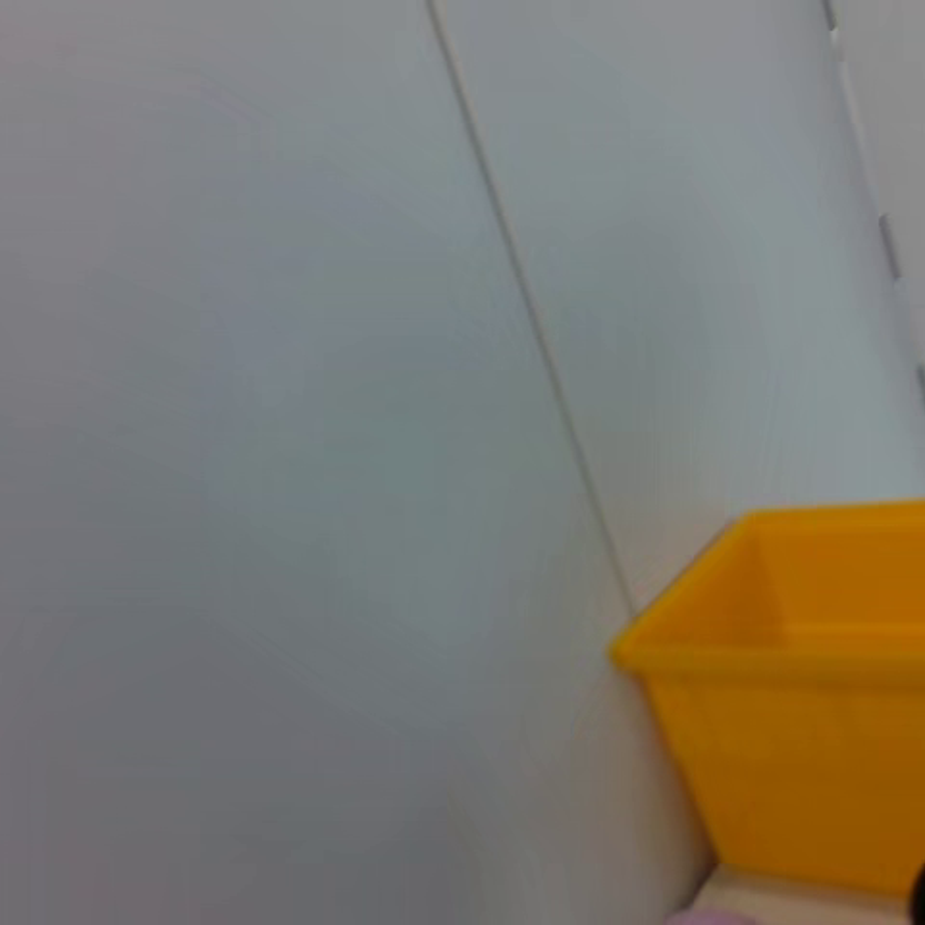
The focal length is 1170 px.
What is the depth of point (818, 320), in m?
0.692
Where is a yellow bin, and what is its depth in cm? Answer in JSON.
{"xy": [852, 665], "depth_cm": 42.4}
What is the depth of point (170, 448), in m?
0.337
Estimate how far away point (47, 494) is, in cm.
30.6
